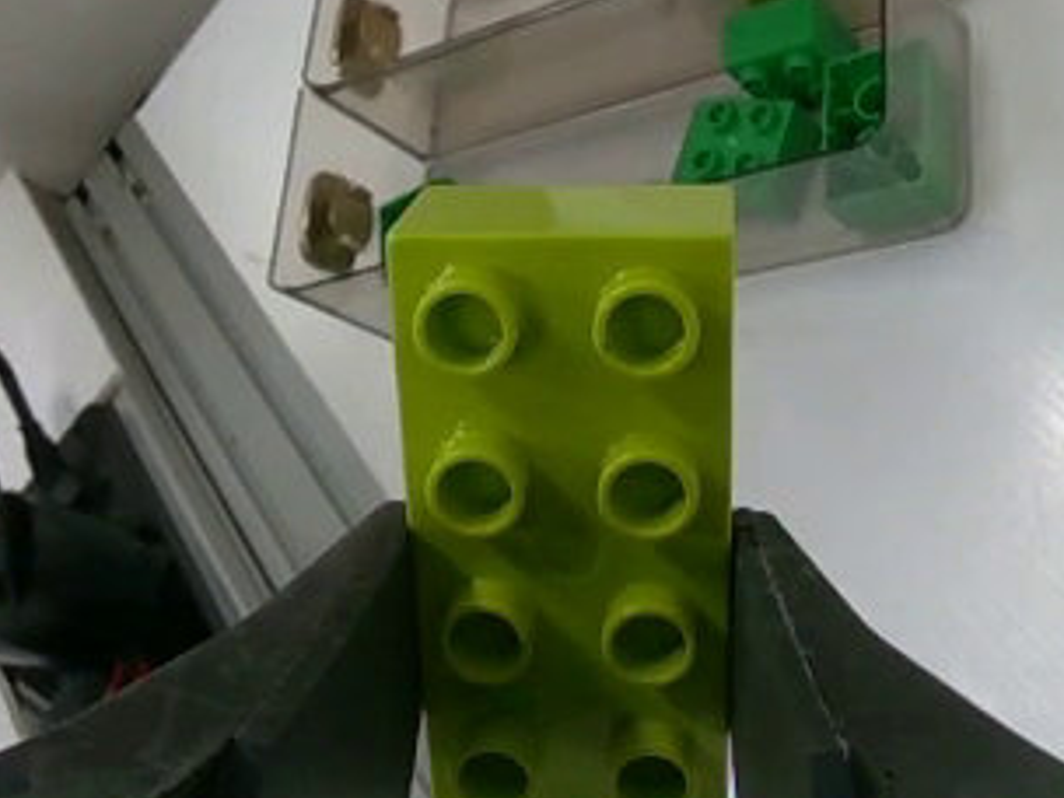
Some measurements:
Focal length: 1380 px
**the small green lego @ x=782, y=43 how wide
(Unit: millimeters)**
35 millimetres

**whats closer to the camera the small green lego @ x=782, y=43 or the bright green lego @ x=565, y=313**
the bright green lego

